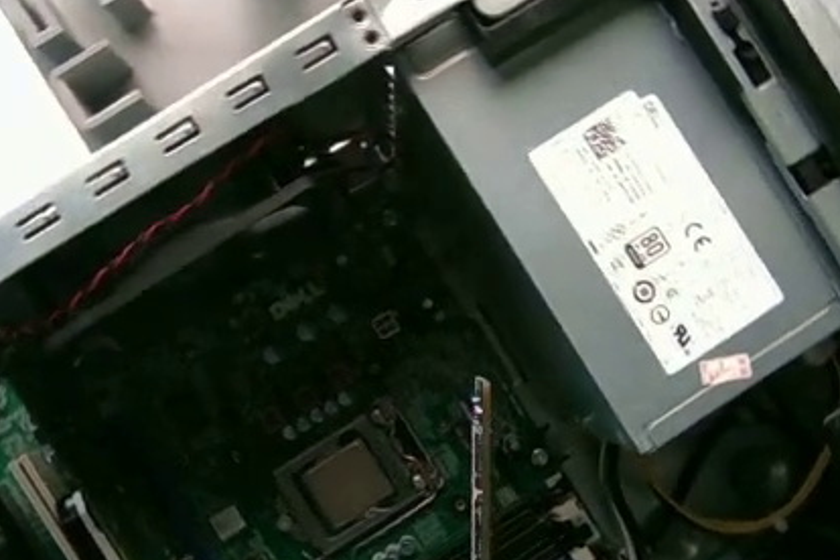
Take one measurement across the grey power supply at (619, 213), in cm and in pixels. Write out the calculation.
True size: about 11.6 cm
Opposite edges: (529, 59), (728, 399)
Size in the image = sqrt((728 - 529)^2 + (399 - 59)^2) = 394 px
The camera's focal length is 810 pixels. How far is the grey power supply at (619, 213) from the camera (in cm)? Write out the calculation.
Depth = focal length * true size / size in the image = 810 * 11.6 / 394 = 23.8 cm
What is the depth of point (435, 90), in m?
0.235
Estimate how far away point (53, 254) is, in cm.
21.8
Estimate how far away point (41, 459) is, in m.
0.358
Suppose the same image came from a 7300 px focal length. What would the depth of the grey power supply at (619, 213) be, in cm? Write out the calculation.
Depth = focal length * true size / size in the image = 7300 * 11.6 / 394 = 214.9 cm
